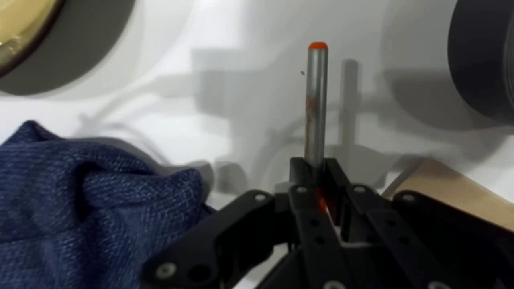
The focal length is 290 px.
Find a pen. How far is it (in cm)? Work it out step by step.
Pixel: (315, 104)
Edge pixels: (313, 166), (318, 42)
Span in the image = sqrt((318 - 313)^2 + (166 - 42)^2) = 124 px
Physical span: about 6.4 cm
Depth = focal length * physical span / span in the image = 290 * 6.4 / 124 = 15.0 cm
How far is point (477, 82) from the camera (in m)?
0.20
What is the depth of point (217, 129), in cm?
23.1
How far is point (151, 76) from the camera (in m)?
0.21
